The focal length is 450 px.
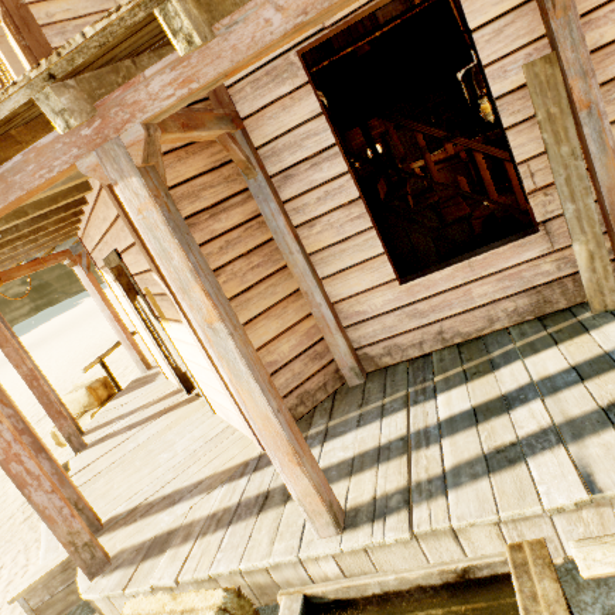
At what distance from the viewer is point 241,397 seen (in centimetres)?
264

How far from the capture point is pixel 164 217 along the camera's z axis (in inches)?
91.6

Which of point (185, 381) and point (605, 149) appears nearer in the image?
point (605, 149)

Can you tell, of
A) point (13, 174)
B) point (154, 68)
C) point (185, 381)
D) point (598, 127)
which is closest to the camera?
point (154, 68)

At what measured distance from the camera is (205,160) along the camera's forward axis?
395 cm

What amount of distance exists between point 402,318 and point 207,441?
8.16 feet

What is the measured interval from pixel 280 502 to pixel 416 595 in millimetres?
1336

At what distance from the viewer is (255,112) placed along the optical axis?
3930mm

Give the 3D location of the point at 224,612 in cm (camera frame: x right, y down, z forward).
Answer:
(-50, 184, 278)

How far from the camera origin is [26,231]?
181 inches

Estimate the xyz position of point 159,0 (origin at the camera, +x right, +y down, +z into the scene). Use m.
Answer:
(-0.57, -1.18, 1.72)

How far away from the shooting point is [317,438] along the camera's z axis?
13.1 feet

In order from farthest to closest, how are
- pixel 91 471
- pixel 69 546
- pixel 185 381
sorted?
1. pixel 185 381
2. pixel 91 471
3. pixel 69 546

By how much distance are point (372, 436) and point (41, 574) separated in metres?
3.17

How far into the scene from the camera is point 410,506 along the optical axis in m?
2.83

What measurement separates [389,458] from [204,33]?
112 inches

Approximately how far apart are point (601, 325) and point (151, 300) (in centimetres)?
420

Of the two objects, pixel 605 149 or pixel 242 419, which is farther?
pixel 242 419

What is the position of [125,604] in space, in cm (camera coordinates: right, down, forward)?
(-129, 210, 326)

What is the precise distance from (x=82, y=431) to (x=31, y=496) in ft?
13.6

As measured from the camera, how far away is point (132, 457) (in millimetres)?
5552

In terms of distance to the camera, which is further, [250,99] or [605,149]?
[250,99]

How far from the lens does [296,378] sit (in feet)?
14.5
